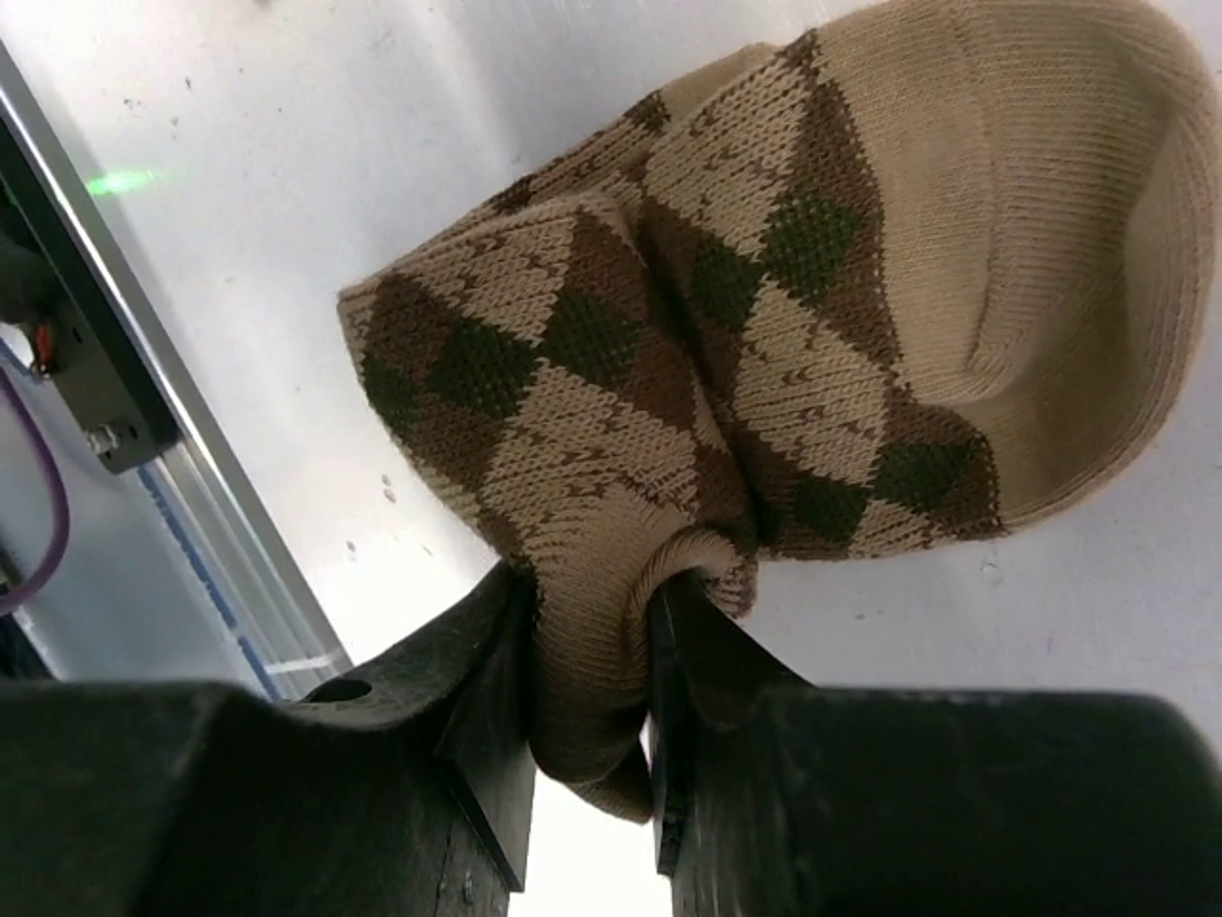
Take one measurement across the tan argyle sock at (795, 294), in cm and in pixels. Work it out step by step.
Actual span ≈ 8.3 cm
Edge pixels: (665, 91), (952, 539)
Span in pixels = sqrt((952 - 665)^2 + (539 - 91)^2) = 532 px
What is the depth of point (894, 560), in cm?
13.3
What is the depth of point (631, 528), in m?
0.108
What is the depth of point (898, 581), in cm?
13.4
